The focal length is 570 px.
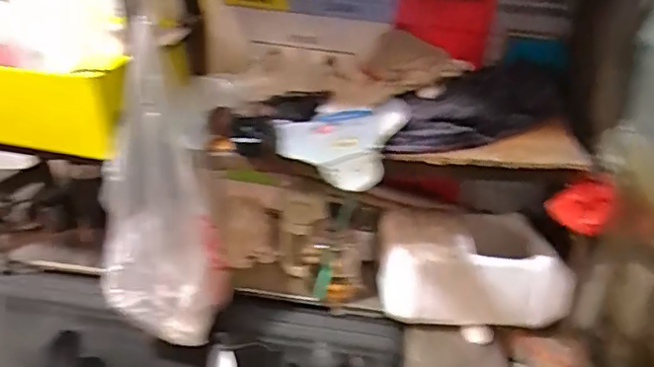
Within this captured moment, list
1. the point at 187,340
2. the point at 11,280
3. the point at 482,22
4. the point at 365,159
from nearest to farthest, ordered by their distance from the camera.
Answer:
the point at 365,159 < the point at 187,340 < the point at 482,22 < the point at 11,280

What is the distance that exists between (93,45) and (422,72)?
20.75 inches

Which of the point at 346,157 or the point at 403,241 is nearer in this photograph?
the point at 346,157

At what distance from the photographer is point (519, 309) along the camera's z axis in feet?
2.666

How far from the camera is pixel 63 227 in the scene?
110.4 cm

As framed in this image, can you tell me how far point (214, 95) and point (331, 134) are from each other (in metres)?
0.208

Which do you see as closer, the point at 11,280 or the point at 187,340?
the point at 187,340

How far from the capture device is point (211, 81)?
86.0cm

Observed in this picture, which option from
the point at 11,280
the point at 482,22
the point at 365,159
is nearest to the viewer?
the point at 365,159

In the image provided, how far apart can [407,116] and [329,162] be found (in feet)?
0.480

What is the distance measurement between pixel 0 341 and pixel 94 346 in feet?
0.629

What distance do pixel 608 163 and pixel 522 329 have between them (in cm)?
30.5

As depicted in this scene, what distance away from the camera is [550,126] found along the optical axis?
0.808 m

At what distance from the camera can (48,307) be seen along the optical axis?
93.0cm

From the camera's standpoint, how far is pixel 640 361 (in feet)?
2.052

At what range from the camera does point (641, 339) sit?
1.993ft

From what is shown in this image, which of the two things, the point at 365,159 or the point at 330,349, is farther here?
the point at 330,349

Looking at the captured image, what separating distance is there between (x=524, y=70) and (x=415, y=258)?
12.75 inches

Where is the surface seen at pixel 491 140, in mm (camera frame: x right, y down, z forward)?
(227, -59, 782)

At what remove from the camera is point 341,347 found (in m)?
0.845

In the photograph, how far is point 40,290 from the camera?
96.9 centimetres

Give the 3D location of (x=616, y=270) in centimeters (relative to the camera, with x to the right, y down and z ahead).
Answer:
(35.8, 10.8, 70.2)

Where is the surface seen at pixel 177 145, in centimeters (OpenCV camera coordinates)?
(-20.9, -5.3, 79.4)
